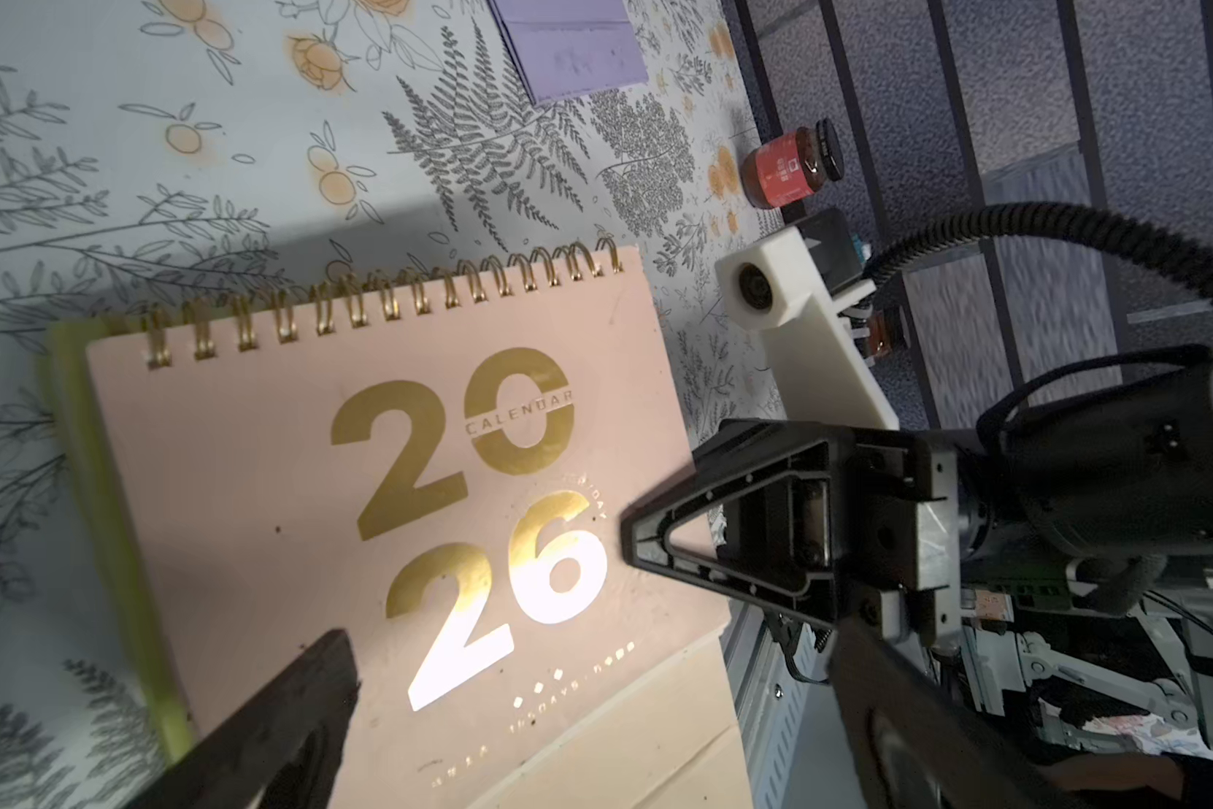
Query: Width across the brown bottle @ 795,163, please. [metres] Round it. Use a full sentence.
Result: The brown bottle @ 795,163 has a width of 0.06 metres.
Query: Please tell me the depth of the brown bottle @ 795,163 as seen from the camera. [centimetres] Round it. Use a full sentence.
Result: The distance from the camera to the brown bottle @ 795,163 is 48 centimetres.
